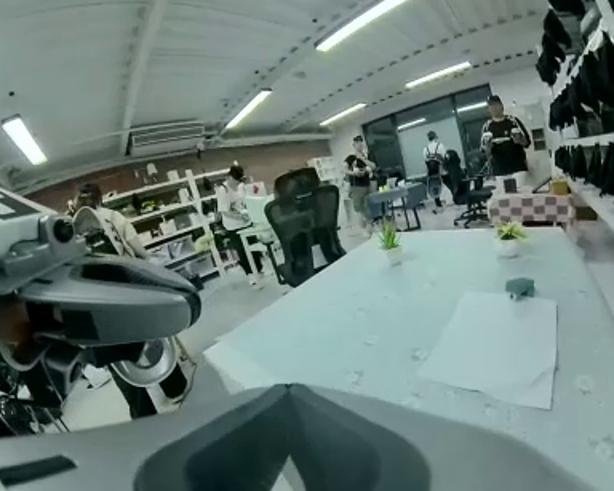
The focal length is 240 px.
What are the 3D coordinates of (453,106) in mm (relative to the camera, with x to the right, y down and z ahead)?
(3353, -3184, 4729)

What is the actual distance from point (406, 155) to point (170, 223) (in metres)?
5.47

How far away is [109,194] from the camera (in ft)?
10.26

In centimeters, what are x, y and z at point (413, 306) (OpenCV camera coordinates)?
(19.2, 10.6, 40.7)

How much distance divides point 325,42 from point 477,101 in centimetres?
433.9

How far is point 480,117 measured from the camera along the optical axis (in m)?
4.50

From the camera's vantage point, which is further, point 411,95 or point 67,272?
point 411,95

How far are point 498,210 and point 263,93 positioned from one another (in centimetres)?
315.3

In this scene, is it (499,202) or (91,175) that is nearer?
(499,202)

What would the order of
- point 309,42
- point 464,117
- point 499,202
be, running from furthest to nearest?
1. point 464,117
2. point 309,42
3. point 499,202

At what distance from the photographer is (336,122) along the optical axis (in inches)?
208.87

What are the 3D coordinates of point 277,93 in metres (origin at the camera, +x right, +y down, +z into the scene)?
(-0.489, -2.749, 3.965)

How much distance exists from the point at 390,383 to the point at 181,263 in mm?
4090

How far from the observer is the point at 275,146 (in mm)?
5375

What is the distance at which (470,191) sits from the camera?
10.888 feet

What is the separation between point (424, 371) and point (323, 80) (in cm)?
474.9

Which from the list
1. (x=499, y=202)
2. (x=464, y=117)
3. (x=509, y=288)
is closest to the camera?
(x=509, y=288)

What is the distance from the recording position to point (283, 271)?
1782 millimetres

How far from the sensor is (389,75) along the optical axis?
4.09 meters

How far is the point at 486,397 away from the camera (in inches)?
7.64

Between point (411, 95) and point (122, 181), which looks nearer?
point (122, 181)

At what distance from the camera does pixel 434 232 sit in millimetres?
785

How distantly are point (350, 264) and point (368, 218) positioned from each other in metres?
3.38
